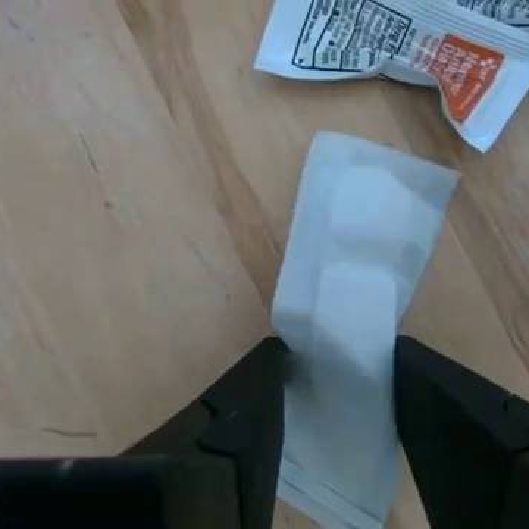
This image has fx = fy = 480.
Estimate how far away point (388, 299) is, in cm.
9.3
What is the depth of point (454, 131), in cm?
9.1
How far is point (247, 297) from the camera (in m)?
0.091
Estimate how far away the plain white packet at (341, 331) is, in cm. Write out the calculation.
True span ≈ 2.4 cm
Edges: (272, 318), (394, 342)
Span in the image = √((394 - 272)² + (342 - 318)²) = 124 px
Depth = focal length × true span / span in the image = 480 × 2.4 / 124 = 9.3 cm
